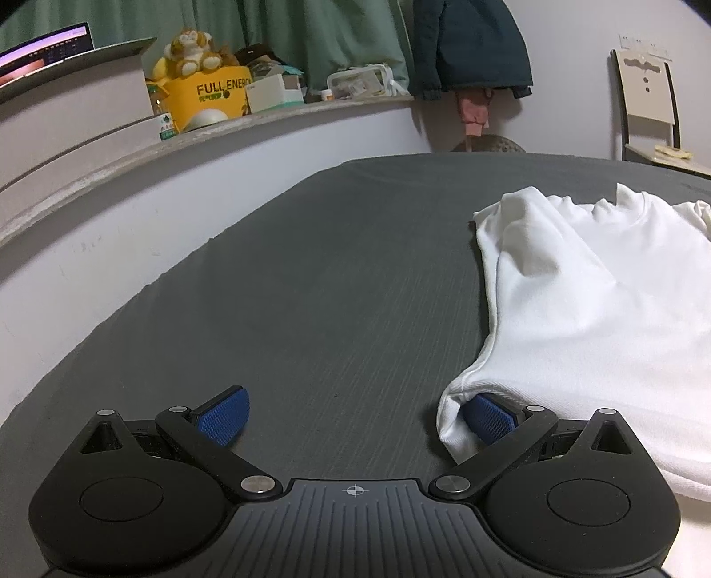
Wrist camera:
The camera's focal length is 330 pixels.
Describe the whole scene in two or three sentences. A black gripper with blue finger pads reaches over a dark grey surface, with white fabric gathered at its right finger. Behind it, a ledge along a white wall holds a yellow container, a plush toy and other items in front of a green curtain. A dark jacket hangs at the back, and a folding chair stands to the right.
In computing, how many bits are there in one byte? Eight bits
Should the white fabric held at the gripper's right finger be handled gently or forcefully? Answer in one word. Gently
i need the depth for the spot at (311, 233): 34.7 centimetres.
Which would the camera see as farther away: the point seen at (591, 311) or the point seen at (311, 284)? The point seen at (311, 284).
